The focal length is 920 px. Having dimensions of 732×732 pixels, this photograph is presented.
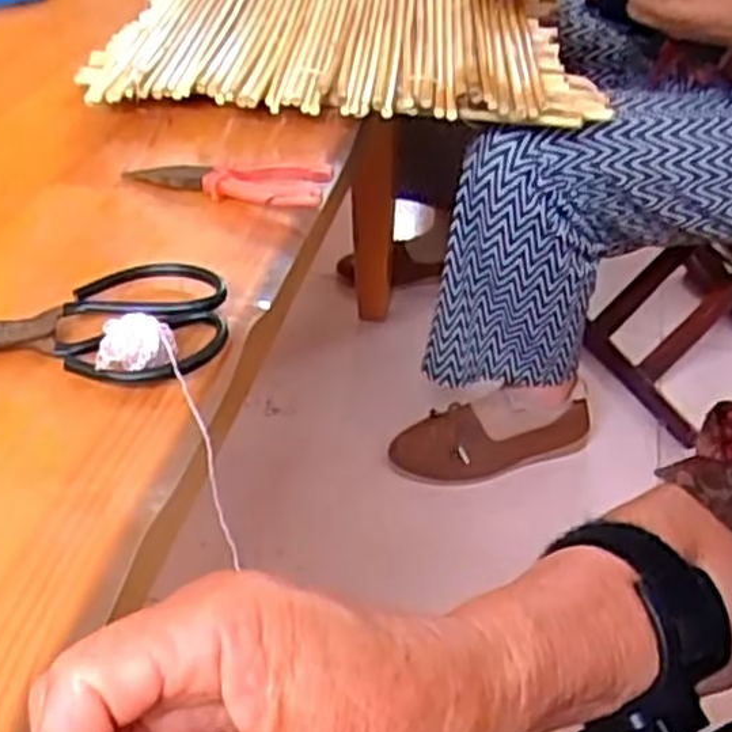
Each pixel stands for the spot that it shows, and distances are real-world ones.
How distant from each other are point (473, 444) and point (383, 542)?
14.3cm

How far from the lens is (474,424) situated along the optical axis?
101.9cm

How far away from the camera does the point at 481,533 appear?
98.8cm

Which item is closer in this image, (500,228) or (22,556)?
(22,556)

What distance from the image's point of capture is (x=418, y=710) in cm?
22.3

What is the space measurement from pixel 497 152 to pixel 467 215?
0.072 meters

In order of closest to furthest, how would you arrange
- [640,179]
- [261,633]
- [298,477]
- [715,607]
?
[261,633] < [715,607] < [640,179] < [298,477]

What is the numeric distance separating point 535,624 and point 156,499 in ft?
0.705

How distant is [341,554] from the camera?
3.152ft

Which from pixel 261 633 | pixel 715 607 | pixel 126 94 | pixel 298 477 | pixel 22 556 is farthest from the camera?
pixel 298 477

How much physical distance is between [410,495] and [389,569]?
0.093m

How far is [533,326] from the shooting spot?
2.902 ft

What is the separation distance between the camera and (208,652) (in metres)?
0.215

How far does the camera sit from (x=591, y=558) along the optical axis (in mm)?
307

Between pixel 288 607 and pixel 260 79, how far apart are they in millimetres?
592

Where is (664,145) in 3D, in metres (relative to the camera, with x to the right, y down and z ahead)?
(0.250, -0.185, 0.781)

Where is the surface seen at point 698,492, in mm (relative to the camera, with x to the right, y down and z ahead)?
(120, 45, 341)

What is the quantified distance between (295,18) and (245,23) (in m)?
0.047

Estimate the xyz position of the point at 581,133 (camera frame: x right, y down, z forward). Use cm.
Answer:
(17.6, -19.0, 75.4)

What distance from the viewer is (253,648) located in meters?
0.217

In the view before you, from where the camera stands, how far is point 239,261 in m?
0.578

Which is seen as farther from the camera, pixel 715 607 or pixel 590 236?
pixel 590 236
